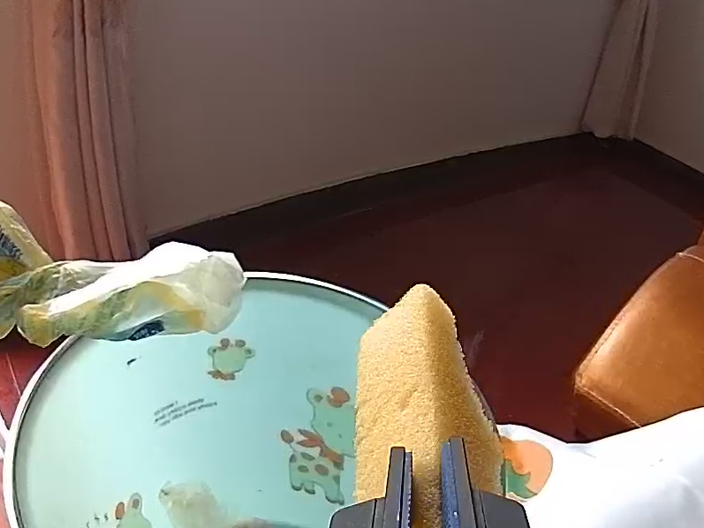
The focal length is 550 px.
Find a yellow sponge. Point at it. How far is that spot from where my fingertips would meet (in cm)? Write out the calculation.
Where the fingertips would meet: pixel (422, 473), depth ≈ 12.9 cm
Yellow sponge: pixel (417, 388), depth ≈ 14.3 cm
Forward = object depth − fingertip depth = 14.3 − 12.9 = 1.4 cm
Right of the fingertips ≈ -0.1 cm
Down from the fingertips ≈ -1.9 cm
Distance = √(forward² + right² + down²) = √(1.4² + (-0.1)² + (-1.9)²) = 2.4 cm
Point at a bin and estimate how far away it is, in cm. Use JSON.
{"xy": [143, 397], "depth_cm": 29.3}
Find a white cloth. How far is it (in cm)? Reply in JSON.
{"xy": [691, 521], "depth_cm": 19.8}
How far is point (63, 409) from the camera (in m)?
0.226
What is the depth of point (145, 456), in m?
0.308
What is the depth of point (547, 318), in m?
1.424
